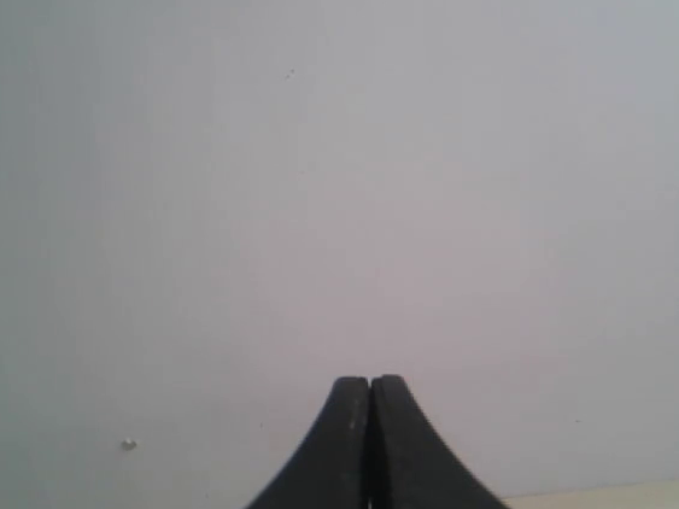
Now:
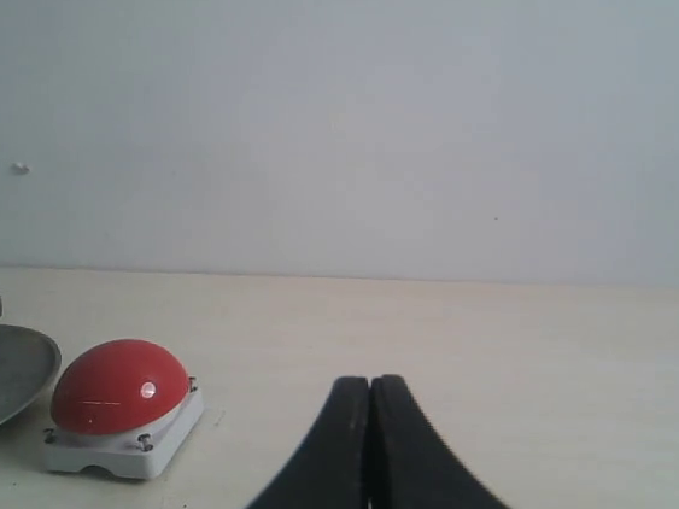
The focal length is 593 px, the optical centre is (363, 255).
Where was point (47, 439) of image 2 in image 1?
out of view
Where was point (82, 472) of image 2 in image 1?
out of view
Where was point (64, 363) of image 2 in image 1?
out of view
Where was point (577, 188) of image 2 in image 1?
[659, 384]
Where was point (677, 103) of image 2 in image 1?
out of view
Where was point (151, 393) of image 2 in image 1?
out of view
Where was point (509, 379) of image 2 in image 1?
out of view
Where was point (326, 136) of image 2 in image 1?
[403, 373]
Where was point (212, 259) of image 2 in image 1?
hidden
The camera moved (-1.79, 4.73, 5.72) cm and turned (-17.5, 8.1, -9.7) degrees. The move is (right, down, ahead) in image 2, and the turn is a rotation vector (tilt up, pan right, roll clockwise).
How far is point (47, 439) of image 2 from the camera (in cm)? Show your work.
In image 1: out of view, so can't triangulate
Estimated depth ~ 40.5 cm
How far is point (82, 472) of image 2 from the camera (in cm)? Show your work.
In image 1: out of view, so can't triangulate
Estimated depth ~ 41.0 cm
